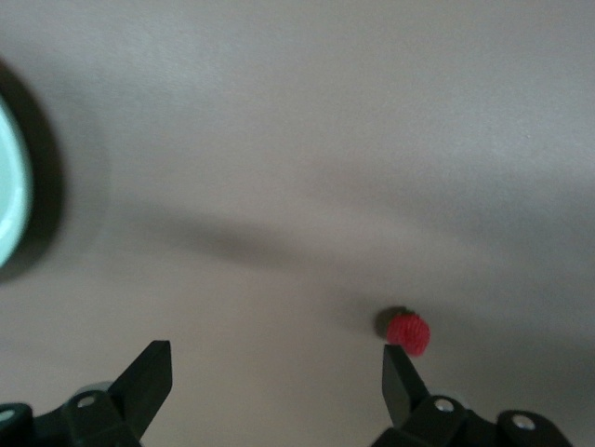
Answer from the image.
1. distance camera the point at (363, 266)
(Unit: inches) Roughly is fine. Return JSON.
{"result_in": 11}
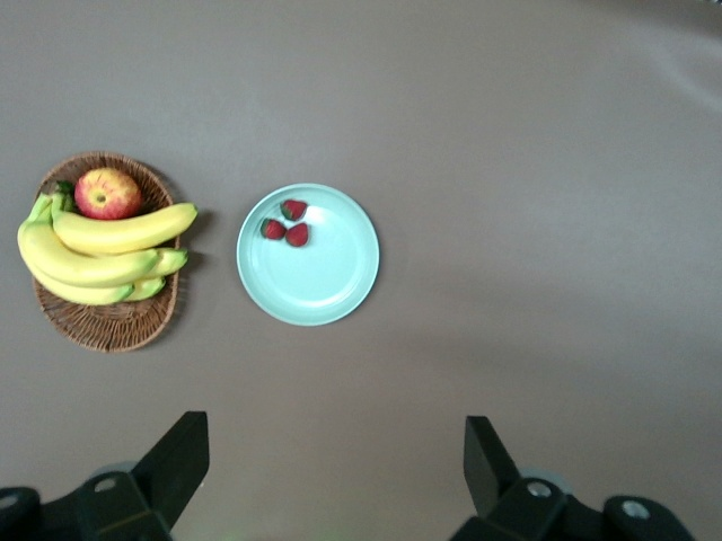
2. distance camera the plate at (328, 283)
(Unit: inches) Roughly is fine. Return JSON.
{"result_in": 25}
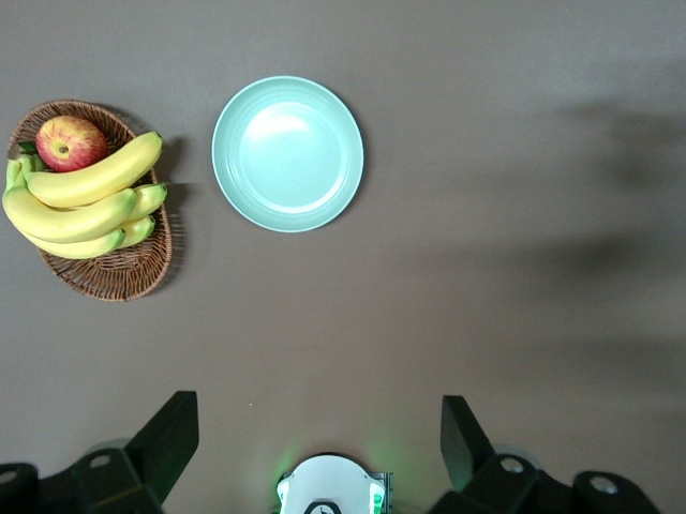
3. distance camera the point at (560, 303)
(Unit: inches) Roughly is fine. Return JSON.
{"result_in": 24}
